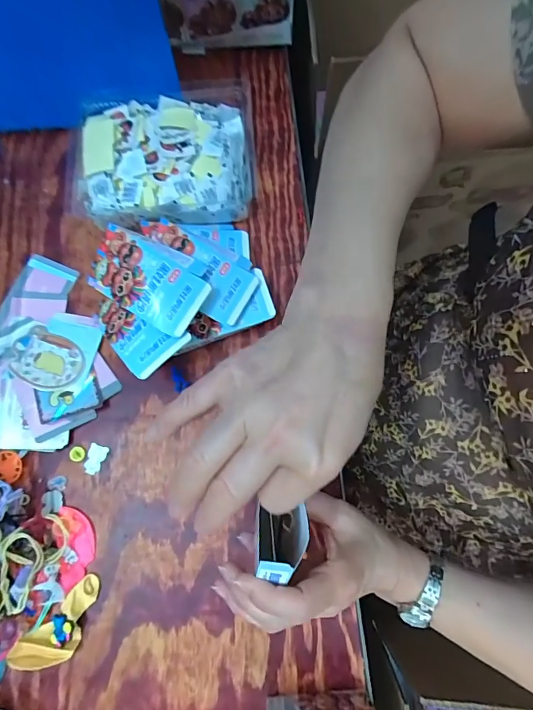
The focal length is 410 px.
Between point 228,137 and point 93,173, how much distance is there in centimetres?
16.4

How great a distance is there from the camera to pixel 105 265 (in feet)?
1.35

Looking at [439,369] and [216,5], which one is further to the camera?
[216,5]

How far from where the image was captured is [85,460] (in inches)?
16.93

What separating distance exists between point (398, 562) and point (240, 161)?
44.4 centimetres

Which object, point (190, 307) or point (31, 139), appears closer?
point (190, 307)

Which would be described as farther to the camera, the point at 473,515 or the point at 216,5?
the point at 216,5

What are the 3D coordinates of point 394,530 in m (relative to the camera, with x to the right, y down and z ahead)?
(0.136, 0.187, 0.435)

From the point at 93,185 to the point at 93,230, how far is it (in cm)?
5.4

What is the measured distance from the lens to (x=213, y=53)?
1.943ft

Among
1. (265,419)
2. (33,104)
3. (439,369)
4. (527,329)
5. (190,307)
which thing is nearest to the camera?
(265,419)

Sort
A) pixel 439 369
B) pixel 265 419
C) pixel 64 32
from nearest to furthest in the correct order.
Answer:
pixel 265 419 < pixel 439 369 < pixel 64 32

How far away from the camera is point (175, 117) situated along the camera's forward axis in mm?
491

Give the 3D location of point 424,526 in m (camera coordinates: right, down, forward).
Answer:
(0.159, 0.173, 0.410)

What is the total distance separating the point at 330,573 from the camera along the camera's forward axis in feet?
0.89

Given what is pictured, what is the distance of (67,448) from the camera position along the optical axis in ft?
1.43

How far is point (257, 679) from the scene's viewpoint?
377 mm

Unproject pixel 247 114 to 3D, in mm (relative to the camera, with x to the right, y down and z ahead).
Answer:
(-24, -306, 517)

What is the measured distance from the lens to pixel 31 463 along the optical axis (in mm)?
433

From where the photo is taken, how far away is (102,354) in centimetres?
45.9

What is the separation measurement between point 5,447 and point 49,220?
27.9 cm

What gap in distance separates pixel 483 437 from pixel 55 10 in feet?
2.00

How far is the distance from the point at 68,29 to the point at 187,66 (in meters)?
0.18
